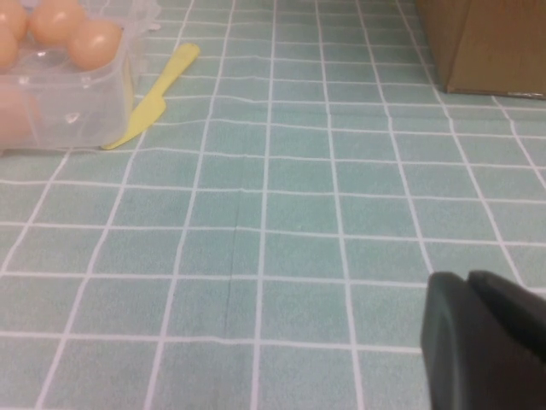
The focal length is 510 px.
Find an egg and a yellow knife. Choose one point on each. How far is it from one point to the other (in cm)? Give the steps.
Egg: pixel (54, 20), depth: about 45.4 cm
Yellow knife: pixel (152, 106), depth: about 41.7 cm
Difference across the image: about 12.4 cm
Depth difference = 45.4 - 41.7 = 3.7 cm
Total distance = sqrt(difference across the image^2 + depth difference^2) = sqrt(12.4^2 + 3.7^2) = 12.9 cm
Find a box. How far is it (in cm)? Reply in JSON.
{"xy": [488, 43], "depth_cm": 40.3}
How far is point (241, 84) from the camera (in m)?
0.45
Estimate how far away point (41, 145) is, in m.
0.36
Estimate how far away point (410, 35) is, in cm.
52.7
